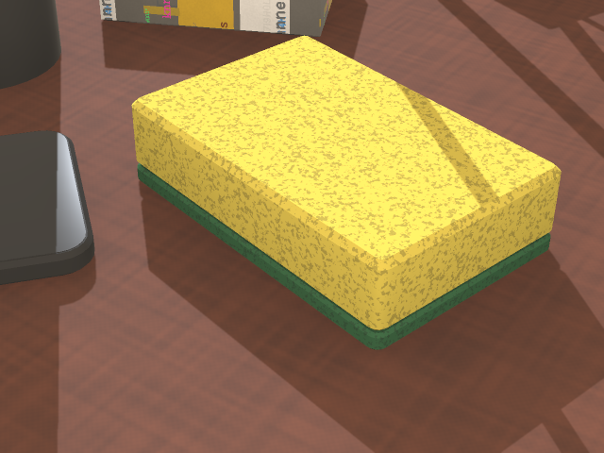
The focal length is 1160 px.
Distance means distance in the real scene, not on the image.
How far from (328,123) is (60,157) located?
9.0 cm

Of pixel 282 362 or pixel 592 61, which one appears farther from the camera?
pixel 592 61

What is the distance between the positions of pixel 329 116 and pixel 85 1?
0.181 m

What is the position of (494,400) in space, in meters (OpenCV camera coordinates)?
(0.049, 0.045, 0.298)

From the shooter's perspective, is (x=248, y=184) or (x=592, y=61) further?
(x=592, y=61)

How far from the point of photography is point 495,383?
0.994ft

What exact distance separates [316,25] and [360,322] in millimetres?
184

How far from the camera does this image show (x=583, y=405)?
0.297 meters

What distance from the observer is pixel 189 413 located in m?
0.293

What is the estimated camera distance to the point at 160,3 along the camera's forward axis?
469mm

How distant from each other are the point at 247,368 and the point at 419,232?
58mm

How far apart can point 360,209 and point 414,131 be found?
4.5 cm

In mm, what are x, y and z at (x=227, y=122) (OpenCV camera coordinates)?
(-22, -32, 353)

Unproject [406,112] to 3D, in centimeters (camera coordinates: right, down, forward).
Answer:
(3.2, -3.5, 35.8)

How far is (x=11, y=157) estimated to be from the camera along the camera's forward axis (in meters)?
0.376

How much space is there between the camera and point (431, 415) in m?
0.293

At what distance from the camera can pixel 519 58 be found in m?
0.453

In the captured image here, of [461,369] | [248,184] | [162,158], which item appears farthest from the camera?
[162,158]

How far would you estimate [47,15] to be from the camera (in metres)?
0.434

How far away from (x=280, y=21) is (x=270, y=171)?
0.492 ft

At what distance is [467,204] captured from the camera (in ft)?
1.042

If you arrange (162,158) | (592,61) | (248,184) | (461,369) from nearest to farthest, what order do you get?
(461,369)
(248,184)
(162,158)
(592,61)
